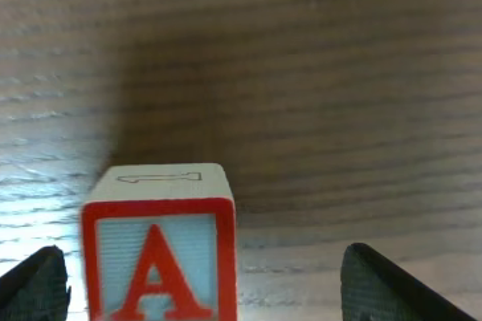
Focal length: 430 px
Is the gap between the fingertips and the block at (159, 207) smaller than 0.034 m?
Yes.

